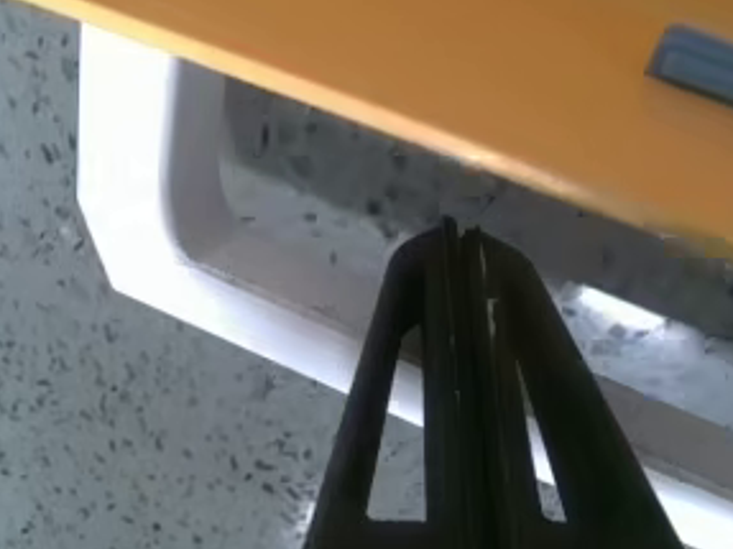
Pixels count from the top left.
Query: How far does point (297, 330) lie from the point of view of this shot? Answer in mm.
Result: Its depth is about 143 mm.
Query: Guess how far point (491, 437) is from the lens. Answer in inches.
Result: Roughly 3.4 in.
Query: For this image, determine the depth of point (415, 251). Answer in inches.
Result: Its depth is about 4.7 in.
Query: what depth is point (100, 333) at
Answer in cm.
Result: 19.3 cm or so.
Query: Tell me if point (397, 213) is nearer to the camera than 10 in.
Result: Yes.
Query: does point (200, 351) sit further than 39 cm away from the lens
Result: No.
